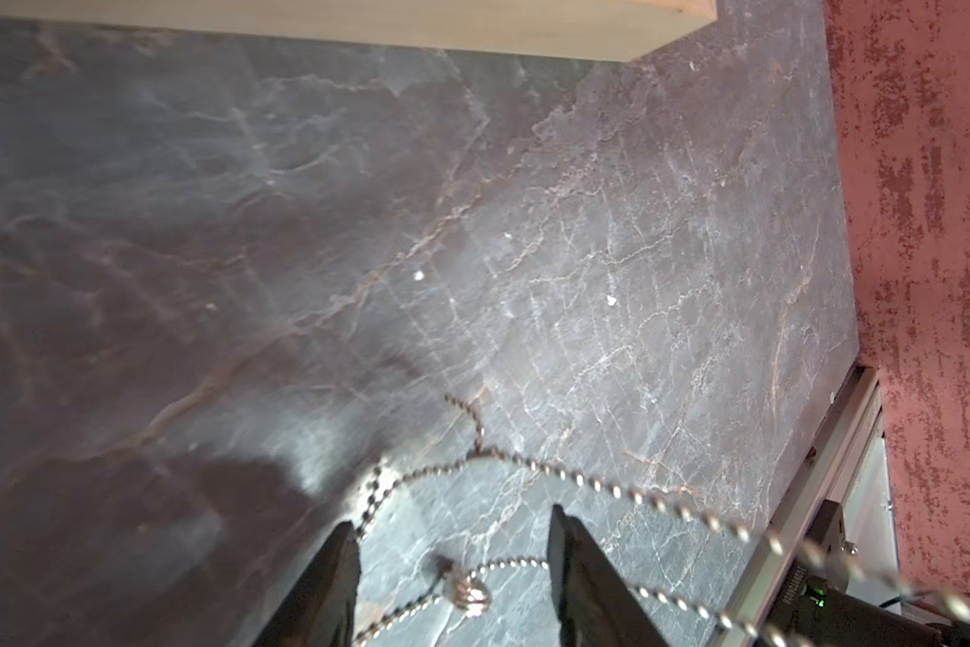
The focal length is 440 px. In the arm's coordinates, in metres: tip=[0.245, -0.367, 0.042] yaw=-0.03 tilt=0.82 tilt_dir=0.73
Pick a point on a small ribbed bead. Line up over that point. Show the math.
Small ribbed bead: at (469, 594)
Going straight down, the gripper lands at: (389, 496)
Offset right in the picture: about 0.027 m
Offset up in the picture: about -0.033 m
Picture right, in the arm's axes = (cos(yaw), sin(yaw)) = (cos(-0.03), sin(-0.03)) = (1.000, -0.030)
Picture up, in the arm's axes = (-sin(yaw), cos(yaw)) = (0.030, 1.000)
Move = offset right * picture right + offset up * picture up = 0.027 * (1.000, -0.030) + (-0.033) * (0.030, 1.000) = (0.026, -0.034) m
Goal = tip + move = (0.245, -0.367) + (0.026, -0.034) = (0.271, -0.401) m
Length of the move = sqrt(0.026^2 + (-0.034)^2) = 0.043 m
Lined up before the move (within 0.02 m)? 0.043 >= 0.02, so no
